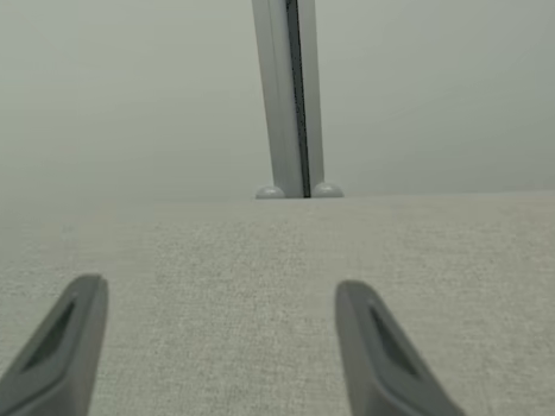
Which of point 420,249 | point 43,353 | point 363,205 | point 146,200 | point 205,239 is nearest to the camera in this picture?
point 43,353

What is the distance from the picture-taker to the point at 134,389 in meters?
0.250

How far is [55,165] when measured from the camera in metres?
0.771

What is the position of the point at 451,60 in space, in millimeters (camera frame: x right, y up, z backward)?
(179, 153, -641)

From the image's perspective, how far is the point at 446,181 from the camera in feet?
2.304

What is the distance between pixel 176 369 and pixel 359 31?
0.480 m

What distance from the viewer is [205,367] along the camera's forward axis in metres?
0.259

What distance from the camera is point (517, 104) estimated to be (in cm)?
65.1

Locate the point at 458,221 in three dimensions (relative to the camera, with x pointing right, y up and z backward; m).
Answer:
(0.112, -0.009, -0.375)

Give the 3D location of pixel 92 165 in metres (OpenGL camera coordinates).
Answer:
(-0.247, 0.057, -0.762)

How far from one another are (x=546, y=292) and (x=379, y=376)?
240 mm

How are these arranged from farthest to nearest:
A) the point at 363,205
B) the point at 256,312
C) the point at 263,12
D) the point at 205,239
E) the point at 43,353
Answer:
the point at 263,12 > the point at 363,205 > the point at 205,239 > the point at 256,312 > the point at 43,353

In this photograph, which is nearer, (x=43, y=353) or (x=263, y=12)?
(x=43, y=353)

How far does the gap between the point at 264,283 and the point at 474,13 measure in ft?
1.410

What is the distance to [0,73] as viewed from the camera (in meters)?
0.722

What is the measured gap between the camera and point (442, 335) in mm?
268

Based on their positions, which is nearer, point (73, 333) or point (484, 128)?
point (73, 333)

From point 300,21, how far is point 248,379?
1.596 feet

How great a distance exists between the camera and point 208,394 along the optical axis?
0.244 meters

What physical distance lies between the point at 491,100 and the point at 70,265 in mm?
486

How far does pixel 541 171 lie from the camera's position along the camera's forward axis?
680 millimetres

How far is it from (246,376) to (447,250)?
0.148 meters
